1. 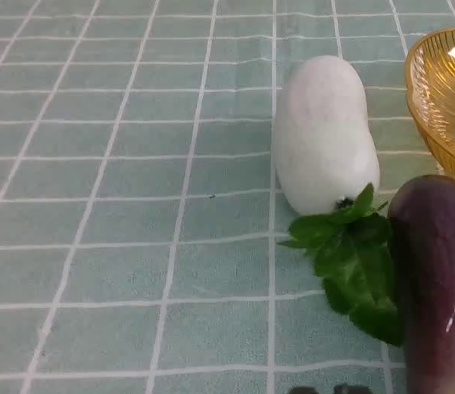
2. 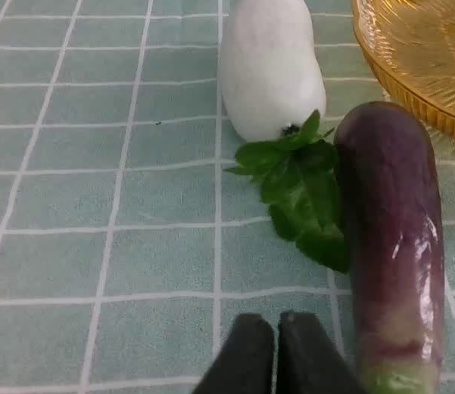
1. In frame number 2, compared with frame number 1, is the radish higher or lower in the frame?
higher
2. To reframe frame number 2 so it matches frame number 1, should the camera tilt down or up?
up
